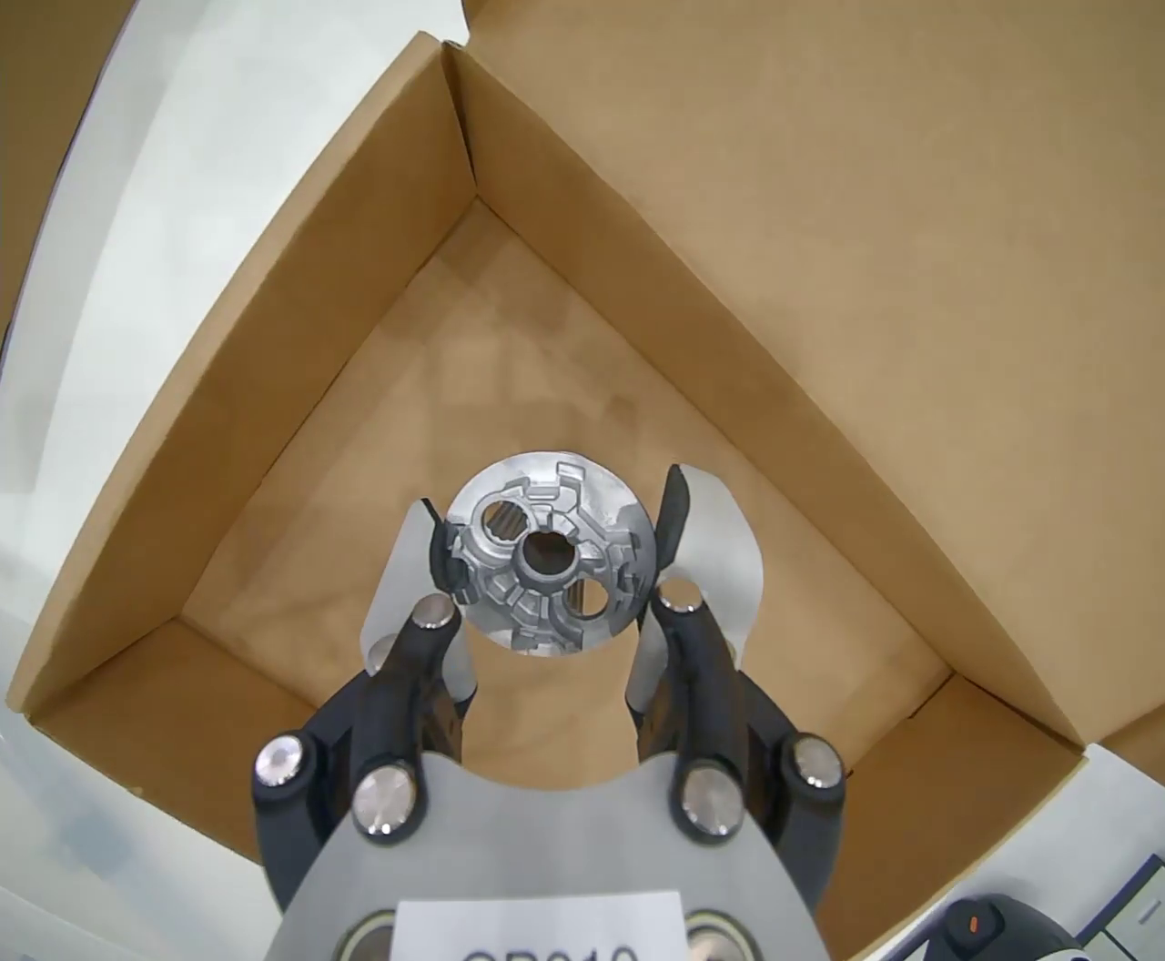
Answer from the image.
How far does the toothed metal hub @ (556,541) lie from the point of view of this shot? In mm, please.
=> 114 mm
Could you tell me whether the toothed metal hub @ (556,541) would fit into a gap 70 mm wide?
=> Yes
